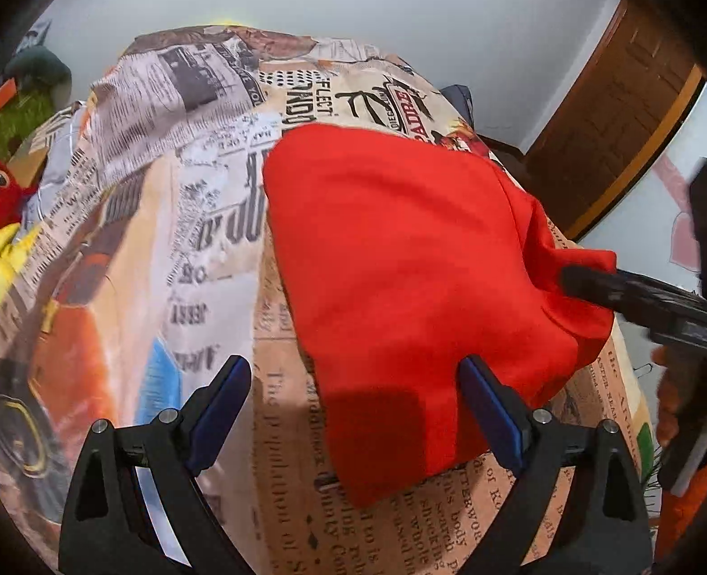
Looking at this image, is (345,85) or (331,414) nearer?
(331,414)

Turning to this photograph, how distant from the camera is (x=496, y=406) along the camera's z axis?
0.076m

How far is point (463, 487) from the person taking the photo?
0.112 metres

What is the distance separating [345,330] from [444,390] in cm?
5.0

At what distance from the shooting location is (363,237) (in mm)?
134

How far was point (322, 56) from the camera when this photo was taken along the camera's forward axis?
16.68 inches

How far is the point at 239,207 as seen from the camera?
220 mm

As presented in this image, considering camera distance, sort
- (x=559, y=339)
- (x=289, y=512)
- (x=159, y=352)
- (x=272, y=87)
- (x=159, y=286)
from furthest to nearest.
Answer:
(x=272, y=87)
(x=159, y=286)
(x=159, y=352)
(x=559, y=339)
(x=289, y=512)

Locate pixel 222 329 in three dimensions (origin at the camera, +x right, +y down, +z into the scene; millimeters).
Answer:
(-82, 27, 160)

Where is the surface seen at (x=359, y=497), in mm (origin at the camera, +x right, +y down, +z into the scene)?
(3, 102, 106)

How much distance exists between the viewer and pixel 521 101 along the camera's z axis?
131.8 centimetres

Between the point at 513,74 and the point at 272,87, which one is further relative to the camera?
the point at 513,74

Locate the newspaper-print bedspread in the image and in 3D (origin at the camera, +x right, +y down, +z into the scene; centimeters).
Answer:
(183, 245), at (-15.8, -3.8, 21.9)

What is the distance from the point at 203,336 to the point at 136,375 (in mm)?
68

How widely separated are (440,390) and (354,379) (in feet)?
0.122

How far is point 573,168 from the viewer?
1.292 meters

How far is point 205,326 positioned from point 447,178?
0.194 meters

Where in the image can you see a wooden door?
(615,106)

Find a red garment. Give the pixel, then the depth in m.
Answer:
(399, 272), 0.125 m

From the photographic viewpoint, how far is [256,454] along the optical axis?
11.8 centimetres
